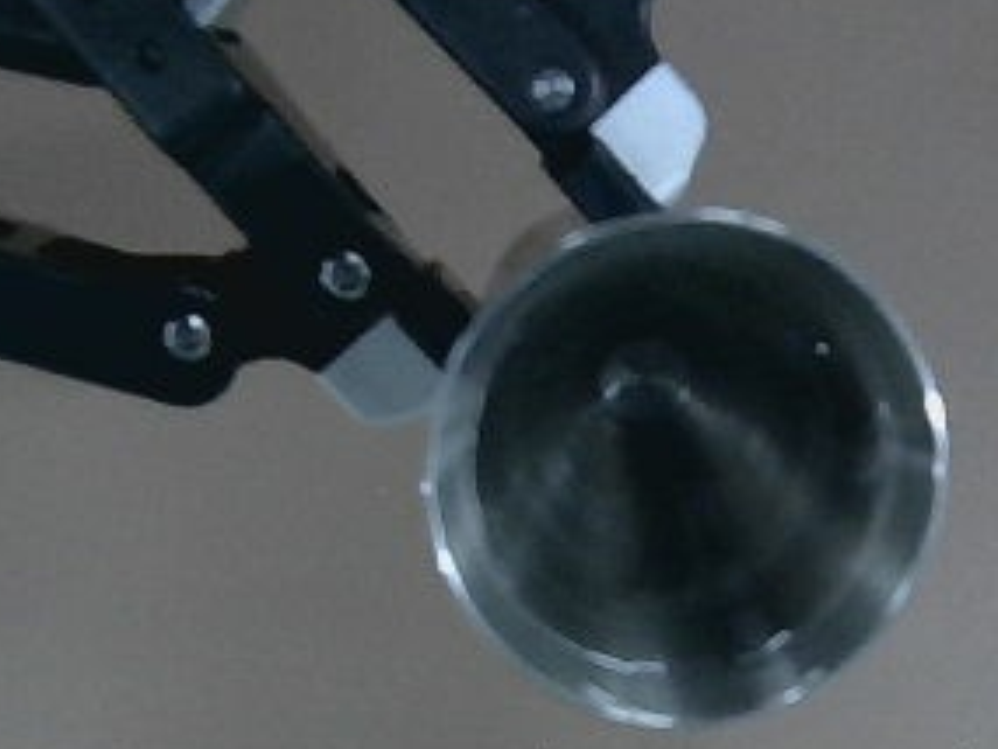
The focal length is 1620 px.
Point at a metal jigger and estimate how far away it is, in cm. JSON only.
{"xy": [684, 481], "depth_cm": 16.8}
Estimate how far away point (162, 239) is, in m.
0.38
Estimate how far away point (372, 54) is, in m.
0.39
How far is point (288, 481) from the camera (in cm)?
39.0
